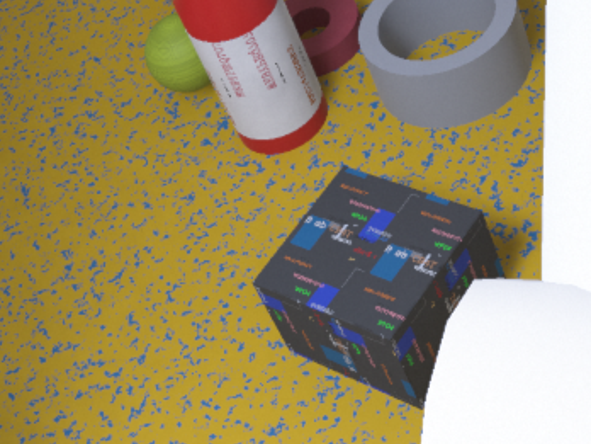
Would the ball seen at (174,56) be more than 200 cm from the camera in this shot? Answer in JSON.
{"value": false}
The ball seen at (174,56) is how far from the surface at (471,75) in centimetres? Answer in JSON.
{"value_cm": 21.2}
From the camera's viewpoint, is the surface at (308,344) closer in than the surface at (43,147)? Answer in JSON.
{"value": true}
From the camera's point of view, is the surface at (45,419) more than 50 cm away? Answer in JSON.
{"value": true}
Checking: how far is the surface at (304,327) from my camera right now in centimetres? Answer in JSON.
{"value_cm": 79.6}
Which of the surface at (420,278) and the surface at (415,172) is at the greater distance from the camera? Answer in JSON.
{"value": "surface at (415,172)"}
